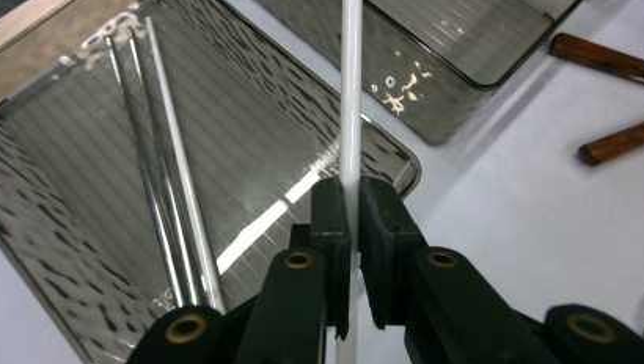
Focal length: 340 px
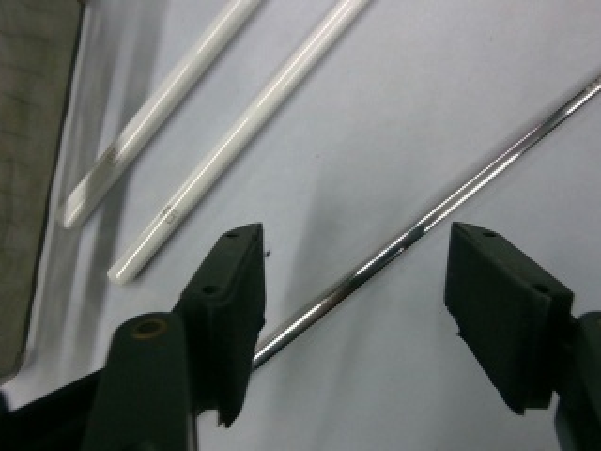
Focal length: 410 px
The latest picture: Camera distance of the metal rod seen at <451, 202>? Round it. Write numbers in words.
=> Thirteen centimetres.
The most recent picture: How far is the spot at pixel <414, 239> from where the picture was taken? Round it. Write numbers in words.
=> Thirteen centimetres.
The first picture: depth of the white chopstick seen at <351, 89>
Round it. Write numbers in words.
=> Nine centimetres.
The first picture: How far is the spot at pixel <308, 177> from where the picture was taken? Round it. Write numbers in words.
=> Twenty-three centimetres.
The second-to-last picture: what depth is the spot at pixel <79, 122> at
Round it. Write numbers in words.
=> Twenty-four centimetres.
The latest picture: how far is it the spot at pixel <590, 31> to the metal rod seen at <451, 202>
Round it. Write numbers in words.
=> Six centimetres.
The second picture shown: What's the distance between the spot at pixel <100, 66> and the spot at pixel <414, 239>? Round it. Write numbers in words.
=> Twelve centimetres.
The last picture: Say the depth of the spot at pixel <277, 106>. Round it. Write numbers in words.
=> Thirteen centimetres.
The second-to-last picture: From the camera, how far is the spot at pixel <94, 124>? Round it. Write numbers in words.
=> Twenty-four centimetres.
